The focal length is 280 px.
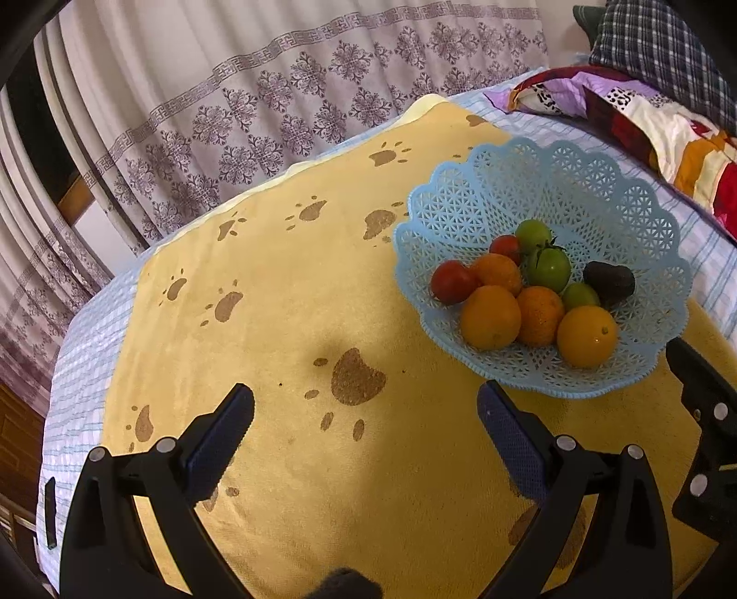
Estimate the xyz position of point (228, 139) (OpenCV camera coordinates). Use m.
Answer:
(-0.401, -0.483, 0.657)

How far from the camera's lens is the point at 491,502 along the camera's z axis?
112 mm

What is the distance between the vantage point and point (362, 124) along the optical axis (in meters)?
0.713

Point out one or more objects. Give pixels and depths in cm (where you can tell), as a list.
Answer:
- light blue lattice basket (530, 157): 19.3 cm
- yellow paw-print towel (286, 295): 26.8 cm
- dark avocado (609, 280)

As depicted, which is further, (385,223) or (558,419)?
(385,223)

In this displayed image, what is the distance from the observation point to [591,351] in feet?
0.344

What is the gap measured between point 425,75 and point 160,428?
97.2 cm

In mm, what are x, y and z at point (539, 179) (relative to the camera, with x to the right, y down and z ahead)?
(153, -109, 198)

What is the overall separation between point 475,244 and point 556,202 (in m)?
0.090

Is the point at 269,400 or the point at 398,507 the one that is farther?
the point at 269,400

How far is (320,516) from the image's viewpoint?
136 mm

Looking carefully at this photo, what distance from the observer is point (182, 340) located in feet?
0.915

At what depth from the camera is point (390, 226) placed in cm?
26.8

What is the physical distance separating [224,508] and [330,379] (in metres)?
0.136

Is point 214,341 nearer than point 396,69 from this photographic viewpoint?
Yes

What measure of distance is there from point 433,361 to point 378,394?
42 mm

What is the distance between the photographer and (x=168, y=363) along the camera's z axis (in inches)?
10.33

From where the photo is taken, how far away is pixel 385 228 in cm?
27.0
